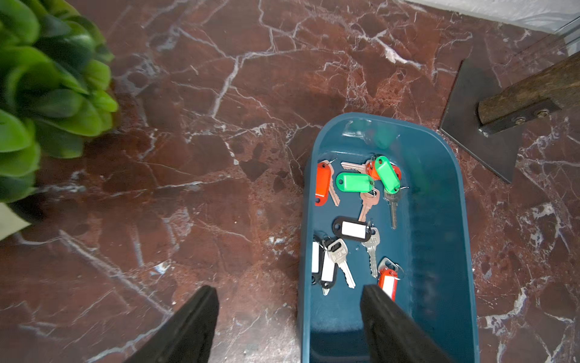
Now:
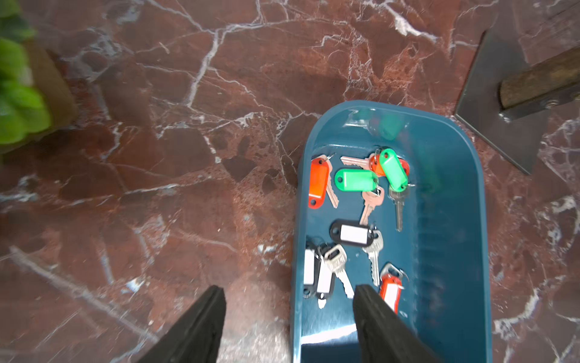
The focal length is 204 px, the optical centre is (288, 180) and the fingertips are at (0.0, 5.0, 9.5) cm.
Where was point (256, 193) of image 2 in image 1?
[267, 192]
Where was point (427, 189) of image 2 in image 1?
[417, 192]
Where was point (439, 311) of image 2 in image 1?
[433, 302]
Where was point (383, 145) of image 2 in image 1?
[378, 152]
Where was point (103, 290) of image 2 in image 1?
[134, 272]
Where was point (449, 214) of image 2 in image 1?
[437, 215]
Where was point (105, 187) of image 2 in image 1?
[140, 182]
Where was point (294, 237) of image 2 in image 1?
[301, 231]
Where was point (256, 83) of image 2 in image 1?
[269, 99]
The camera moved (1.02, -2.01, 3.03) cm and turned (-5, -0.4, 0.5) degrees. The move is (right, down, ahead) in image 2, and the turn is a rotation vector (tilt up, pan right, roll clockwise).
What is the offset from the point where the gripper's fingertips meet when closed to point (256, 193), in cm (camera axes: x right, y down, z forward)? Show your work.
In image 1: (267, 192)
Lens distortion: small
With the camera's turn undone = (267, 192) rotated by (5, 0.4, -0.5) degrees = (268, 174)
Shift in y = 174 - 193 = -19 px
Pixels from centre = 174 - 180 = -6 px
Depth = (focal length · move down - pixels from centre · move ahead) / shift = (204 · (-2.01) - (-6) · 3.03) / (-19) = (-410.04 - (-18.18)) / (-19) = -391.86 / (-19) = 20.6 cm
Right of the camera = (x - centre x) · depth / focal length = (256 - 288) · 20.6 / 204 = -3.2 cm
Down from the camera = (y - centre y) · depth / focal length = (193 - 180) · 20.6 / 204 = 1.3 cm
From the fingertips = (right, down, depth) - fingertips = (-3.2, 1.3, 20.6) - (0.0, 5.0, 9.5) = (-3.2, -3.7, 11.1) cm
Would closing now pinch that exact spot? no
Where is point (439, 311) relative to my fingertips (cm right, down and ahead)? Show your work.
In image 1: (433, 302)
Lens distortion: small
With the camera's turn undone = (433, 302) rotated by (5, 0.4, -0.5) degrees = (429, 278)
Shift in y = 278 - 311 = -33 px
Pixels from centre = 278 - 180 = 98 px
Depth = (focal length · move down - pixels from centre · move ahead) / shift = (204 · (-2.01) - 98 · 3.03) / (-33) = (-410.04 - 296.94) / (-33) = -706.98 / (-33) = 21.4 cm
Right of the camera ≈ 15.9 cm
Down from the camera ≈ 12.9 cm
From the fingertips = (right, down, depth) - fingertips = (15.9, 12.9, 21.4) - (0.0, 5.0, 9.5) = (15.9, 7.9, 11.9) cm
Would closing now pinch that exact spot? no
